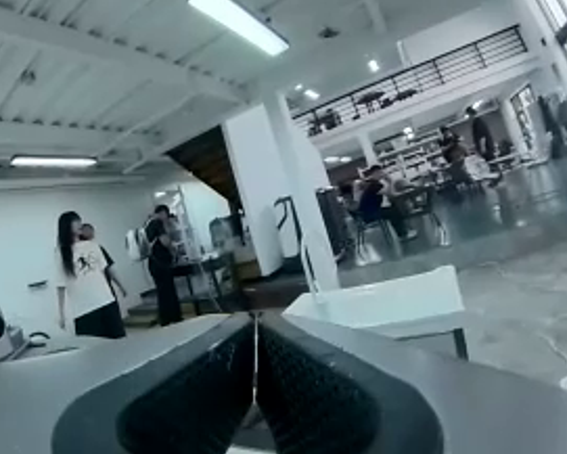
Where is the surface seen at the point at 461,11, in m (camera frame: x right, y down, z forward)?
(1.941, -2.142, 2.611)

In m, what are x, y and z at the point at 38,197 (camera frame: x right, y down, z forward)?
(-3.459, -0.276, 3.744)

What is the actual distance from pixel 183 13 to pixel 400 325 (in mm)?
2453

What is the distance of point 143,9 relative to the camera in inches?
70.18

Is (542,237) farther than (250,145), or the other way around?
(250,145)

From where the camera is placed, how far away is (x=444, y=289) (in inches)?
41.51

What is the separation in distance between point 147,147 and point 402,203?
3.670m

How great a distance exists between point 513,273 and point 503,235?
499 millimetres

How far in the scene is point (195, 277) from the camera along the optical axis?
4.338 meters

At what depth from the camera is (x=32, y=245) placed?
3.697 meters

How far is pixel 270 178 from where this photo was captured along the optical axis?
4.422m

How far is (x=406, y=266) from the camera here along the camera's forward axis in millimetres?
3699

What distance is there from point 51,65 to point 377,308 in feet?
9.499

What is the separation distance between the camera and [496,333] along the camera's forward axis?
2.017 m

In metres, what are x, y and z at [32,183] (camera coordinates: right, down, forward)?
(-3.404, -0.458, 3.525)

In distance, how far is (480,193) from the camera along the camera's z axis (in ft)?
13.980

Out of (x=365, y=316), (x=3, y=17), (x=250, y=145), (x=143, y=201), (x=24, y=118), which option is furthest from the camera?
(x=143, y=201)

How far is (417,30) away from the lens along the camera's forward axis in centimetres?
283.4

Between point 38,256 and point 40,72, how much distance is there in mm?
2839

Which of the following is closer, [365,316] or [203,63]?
[365,316]

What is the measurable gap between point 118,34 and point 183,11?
562mm

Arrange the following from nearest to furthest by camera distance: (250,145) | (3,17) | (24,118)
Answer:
(3,17)
(24,118)
(250,145)
